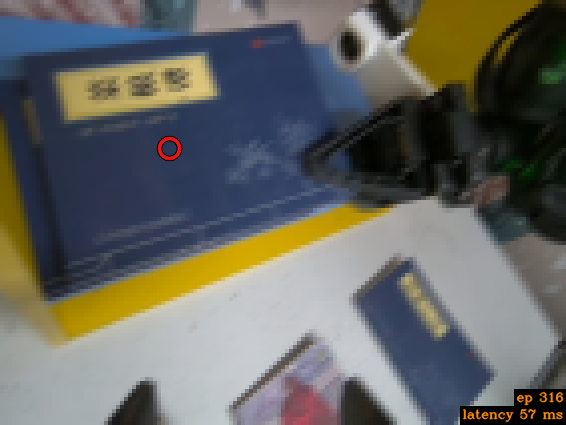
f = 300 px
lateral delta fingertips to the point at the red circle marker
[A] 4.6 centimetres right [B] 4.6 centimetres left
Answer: B
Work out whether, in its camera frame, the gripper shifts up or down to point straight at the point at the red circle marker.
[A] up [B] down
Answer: A
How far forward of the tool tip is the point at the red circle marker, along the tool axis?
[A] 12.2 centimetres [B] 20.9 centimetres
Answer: A
